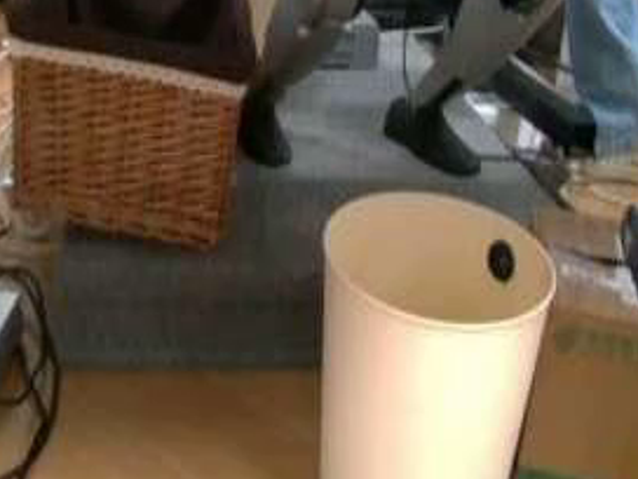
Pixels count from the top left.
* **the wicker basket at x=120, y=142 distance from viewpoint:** 101.5cm
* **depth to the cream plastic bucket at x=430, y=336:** 66.6cm
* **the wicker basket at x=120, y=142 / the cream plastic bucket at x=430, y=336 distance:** 49.2cm
